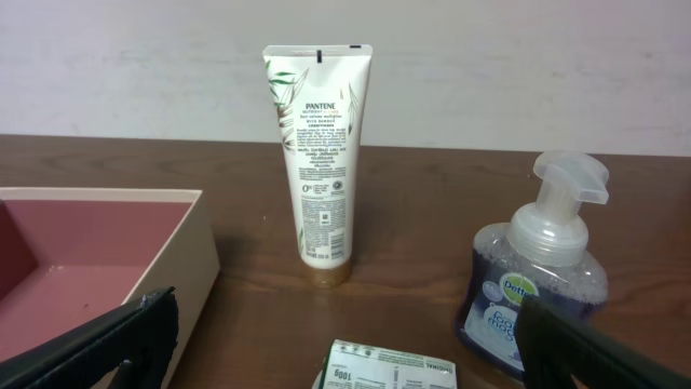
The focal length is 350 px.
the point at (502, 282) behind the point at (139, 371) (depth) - 14.3 cm
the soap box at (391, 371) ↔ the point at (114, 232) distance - 27.5 cm
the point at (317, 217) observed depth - 29.0 cm
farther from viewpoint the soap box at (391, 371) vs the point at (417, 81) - the point at (417, 81)
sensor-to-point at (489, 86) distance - 53.7 cm
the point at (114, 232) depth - 32.5 cm
